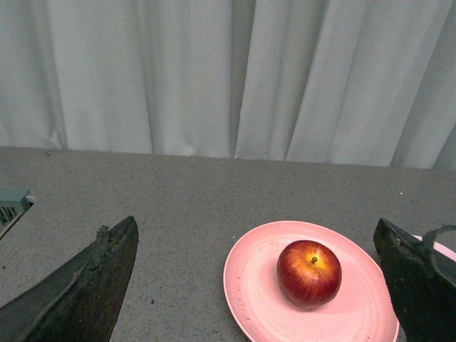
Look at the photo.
Operator: Looking at the image, how far left or right of the fingertips is the plate @ (360, 315) (millimetres)?
Robot: 163 mm to the right
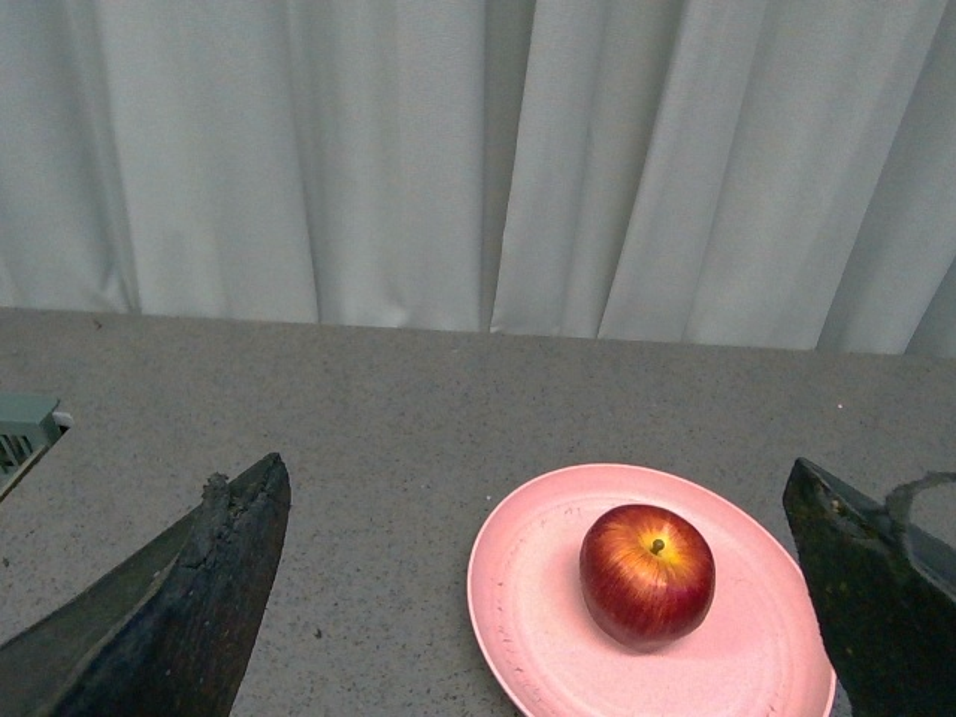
Operator: Looking at the image, how far left or right of the fingertips is the plate @ (755, 657) (millimetres)?
Robot: 163 mm to the right
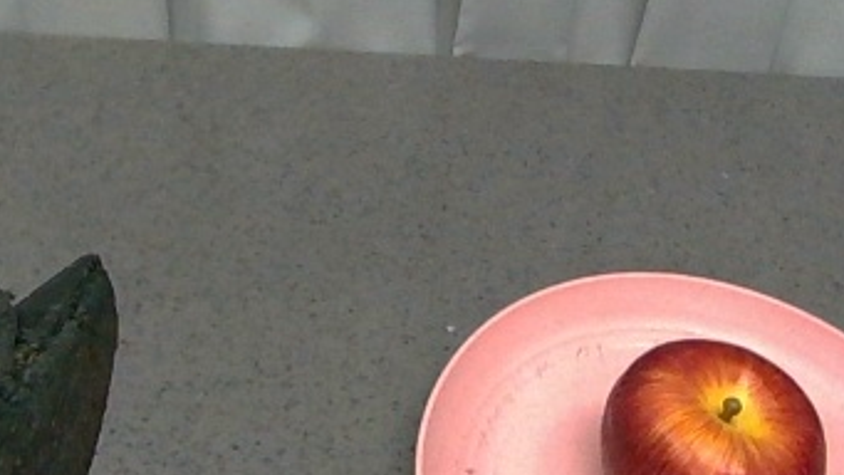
Operator: Looking at the image, how far left or right of the fingertips is the apple @ (711, 434) (millimetres)?
Robot: 89 mm to the right
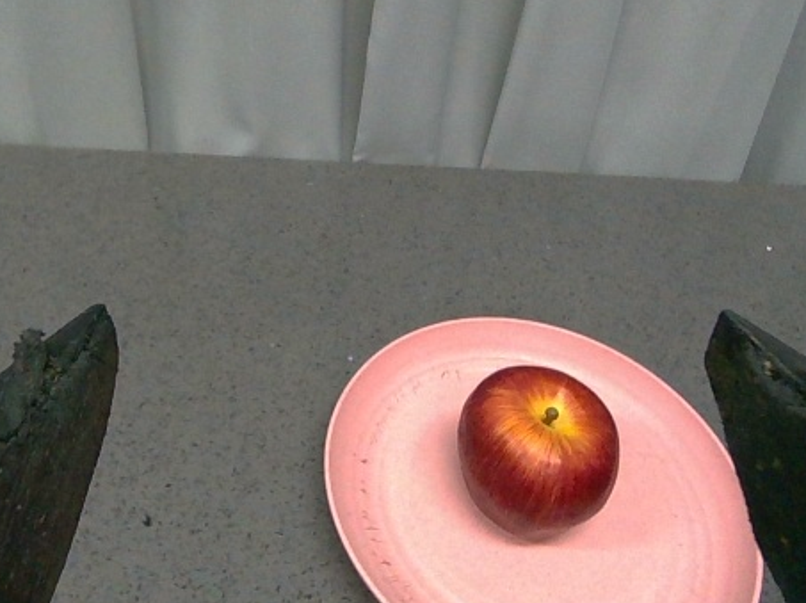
Operator: Looking at the image, how far left or right of the fingertips is the plate @ (668, 548) (millimetres)?
Robot: 161 mm to the right
